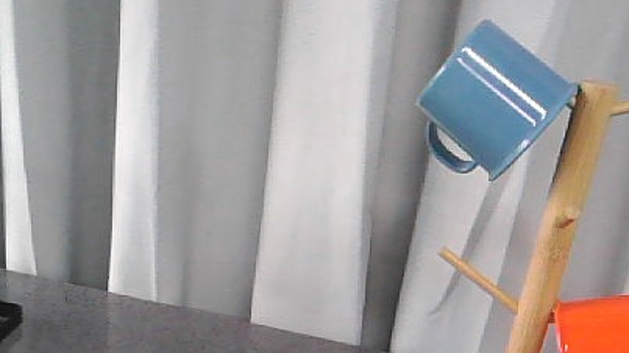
Query: Does the cup at (492, 96) measure wider than 10 centimetres across?
Options: No | Yes
Result: No
